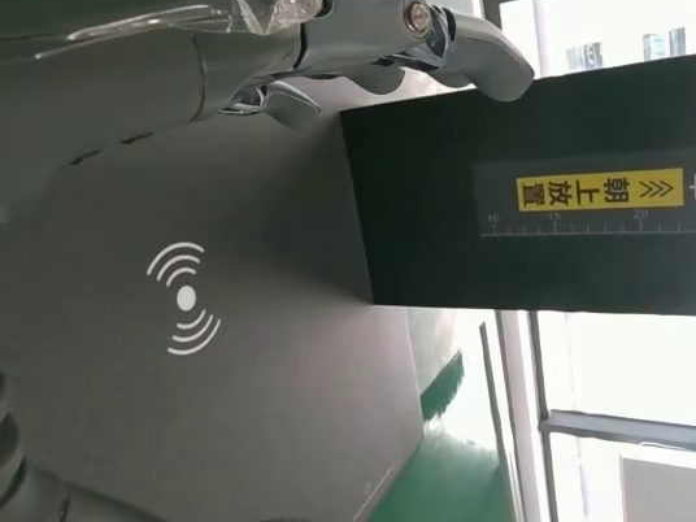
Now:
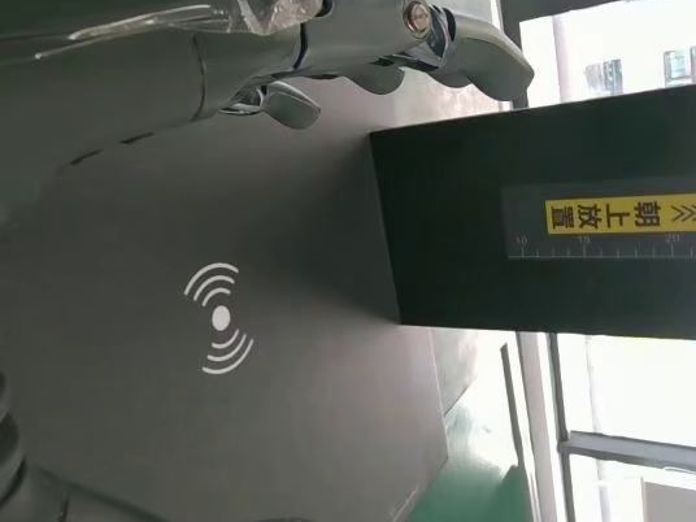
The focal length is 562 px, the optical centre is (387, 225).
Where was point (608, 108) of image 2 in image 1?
[585, 83]
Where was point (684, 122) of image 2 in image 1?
[653, 98]
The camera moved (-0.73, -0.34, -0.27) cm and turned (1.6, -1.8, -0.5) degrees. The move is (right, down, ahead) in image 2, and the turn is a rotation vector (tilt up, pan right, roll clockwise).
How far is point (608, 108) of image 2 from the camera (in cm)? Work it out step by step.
Same point in image 1: (585, 83)
Lens distortion: small
Without the rotation = (585, 83) rotated by (-1.6, 1.8, 0.5) degrees = (605, 100)
Parallax in y = 100 − 108 = -8 px, too small to triangulate
Depth ≈ 30.9 cm
